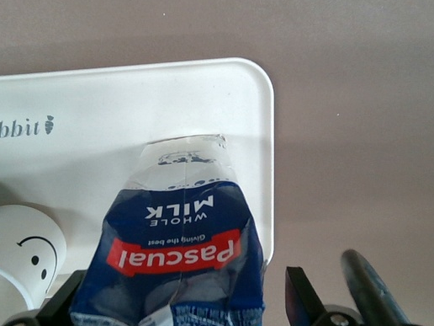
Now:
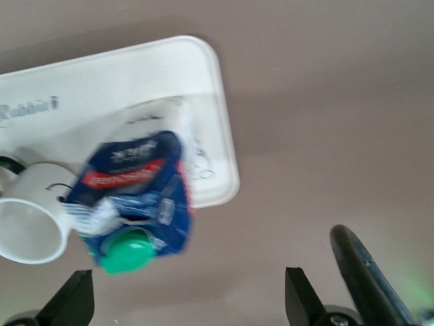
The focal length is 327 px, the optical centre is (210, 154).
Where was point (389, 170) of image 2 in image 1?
out of view
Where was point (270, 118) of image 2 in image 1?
[325, 175]
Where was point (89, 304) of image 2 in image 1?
on the gripper
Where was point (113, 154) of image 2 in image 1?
[150, 211]
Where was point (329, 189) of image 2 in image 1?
[380, 270]
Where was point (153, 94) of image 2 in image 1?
[184, 129]
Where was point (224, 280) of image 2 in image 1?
out of view
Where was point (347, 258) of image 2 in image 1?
on the gripper
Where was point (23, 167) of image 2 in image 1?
out of view
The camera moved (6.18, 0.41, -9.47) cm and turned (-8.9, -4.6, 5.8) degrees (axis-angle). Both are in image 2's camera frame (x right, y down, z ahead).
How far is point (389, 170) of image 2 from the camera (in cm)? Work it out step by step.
Same point in image 1: out of view, so can't triangulate
Depth ≈ 43.6 cm
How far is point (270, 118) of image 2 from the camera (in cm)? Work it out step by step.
Same point in image 1: (325, 175)
Lens distortion: small
With the camera's turn undone = (325, 175) rotated by (8.9, 4.6, -5.8) degrees = (355, 110)
Parallax in x = 355 - 270 = 85 px
Pixels from centre = 355 - 210 = 145 px
Depth = (focal length · move right - pixels from centre · move ahead) / parallax = (327 · 6.18 - 145 · (-9.47)) / 85 = (2020.86 - (-1373.15)) / 85 = 3394.01 / 85 = 39.9 cm
